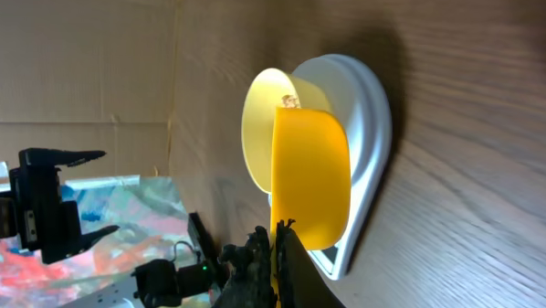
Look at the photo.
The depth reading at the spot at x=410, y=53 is 9.7 in.
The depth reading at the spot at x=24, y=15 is 29.0 in.
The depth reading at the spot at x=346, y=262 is 12.1 in.
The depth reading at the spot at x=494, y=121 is 7.8 in.
